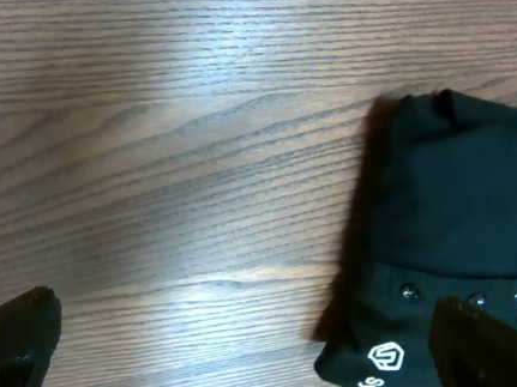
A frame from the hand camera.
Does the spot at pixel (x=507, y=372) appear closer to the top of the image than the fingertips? no
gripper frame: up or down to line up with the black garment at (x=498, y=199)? down
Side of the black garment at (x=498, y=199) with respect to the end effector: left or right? right
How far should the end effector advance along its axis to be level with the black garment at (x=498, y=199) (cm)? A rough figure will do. 15
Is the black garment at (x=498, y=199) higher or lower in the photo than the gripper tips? higher
